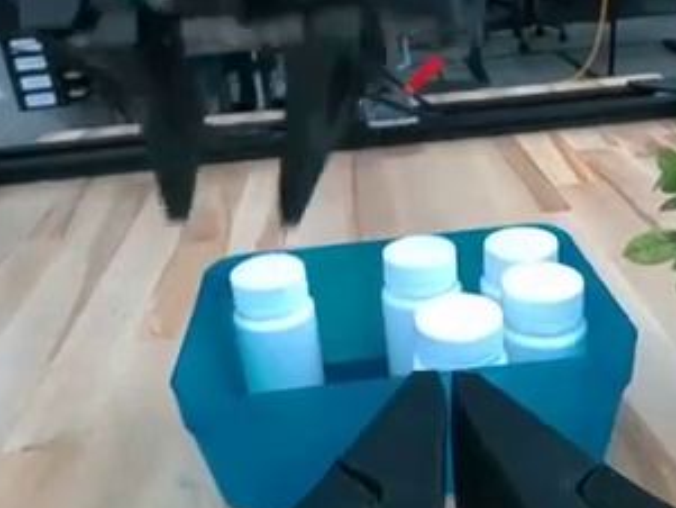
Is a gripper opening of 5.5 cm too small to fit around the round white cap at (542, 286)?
no
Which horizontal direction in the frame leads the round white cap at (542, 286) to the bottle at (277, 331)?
left
